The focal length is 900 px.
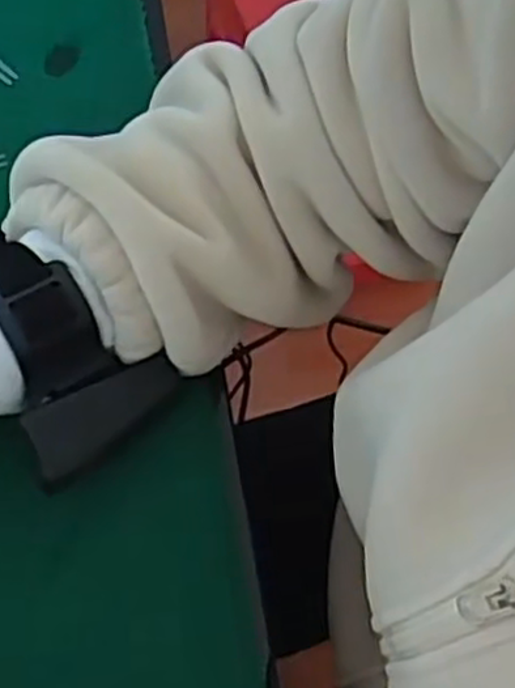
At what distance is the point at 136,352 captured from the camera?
387mm

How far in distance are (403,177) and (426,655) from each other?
0.567ft

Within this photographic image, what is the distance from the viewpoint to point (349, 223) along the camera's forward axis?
1.293 ft

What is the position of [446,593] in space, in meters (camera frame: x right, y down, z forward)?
(0.062, 0.080, 0.305)

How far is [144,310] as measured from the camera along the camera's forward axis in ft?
1.231

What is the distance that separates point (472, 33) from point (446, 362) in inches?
4.60

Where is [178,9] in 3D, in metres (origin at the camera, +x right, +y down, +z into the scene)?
(-0.132, -0.555, 1.442)

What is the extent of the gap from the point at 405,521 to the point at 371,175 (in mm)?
142

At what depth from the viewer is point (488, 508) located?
0.290 m

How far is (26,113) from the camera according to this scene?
48.4 centimetres

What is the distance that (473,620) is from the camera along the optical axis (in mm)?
295

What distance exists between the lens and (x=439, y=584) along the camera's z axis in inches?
12.14

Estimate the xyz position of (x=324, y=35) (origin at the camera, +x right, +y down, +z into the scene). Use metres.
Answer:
(0.029, -0.131, 0.370)

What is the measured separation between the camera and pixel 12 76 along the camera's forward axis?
490mm

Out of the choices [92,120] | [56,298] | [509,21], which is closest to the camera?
[509,21]

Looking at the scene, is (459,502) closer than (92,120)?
Yes

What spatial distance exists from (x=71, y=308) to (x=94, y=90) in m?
0.171

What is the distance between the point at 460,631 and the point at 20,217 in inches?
9.55

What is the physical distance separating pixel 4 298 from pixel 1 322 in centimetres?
1.0

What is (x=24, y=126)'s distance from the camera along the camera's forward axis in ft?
1.572

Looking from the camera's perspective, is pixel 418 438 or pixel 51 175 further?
pixel 51 175

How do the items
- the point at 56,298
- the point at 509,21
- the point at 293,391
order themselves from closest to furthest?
the point at 509,21
the point at 56,298
the point at 293,391

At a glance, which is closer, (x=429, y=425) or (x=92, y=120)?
(x=429, y=425)
